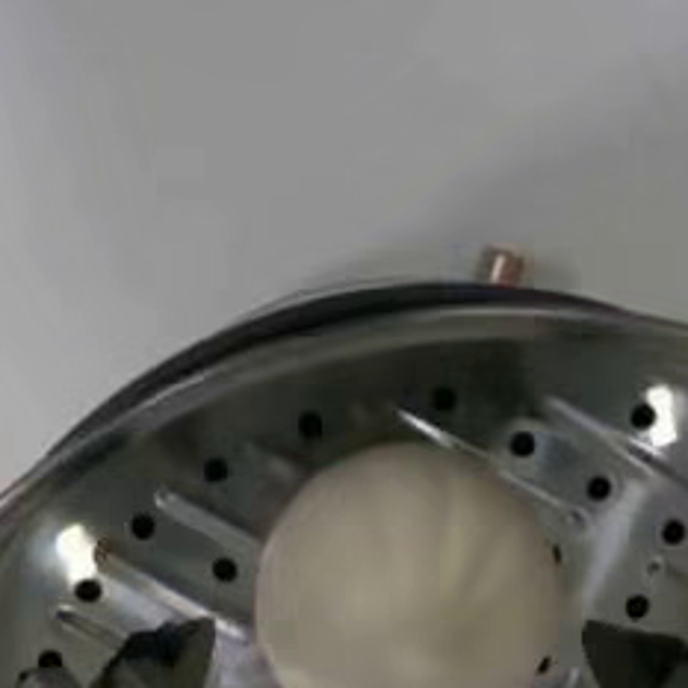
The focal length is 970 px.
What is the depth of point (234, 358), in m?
0.187
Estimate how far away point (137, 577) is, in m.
0.259
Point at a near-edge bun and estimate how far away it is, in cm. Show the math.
Position in the image: (406, 589)
Edge pixels: (255, 586), (565, 586)
Apparent span = 565 - 255 = 310 px
Actual span ~ 7.6 cm
Distance = focal length * actual span / apparent span = 970 * 7.6 / 310 = 23.8 cm
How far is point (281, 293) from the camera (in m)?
0.399
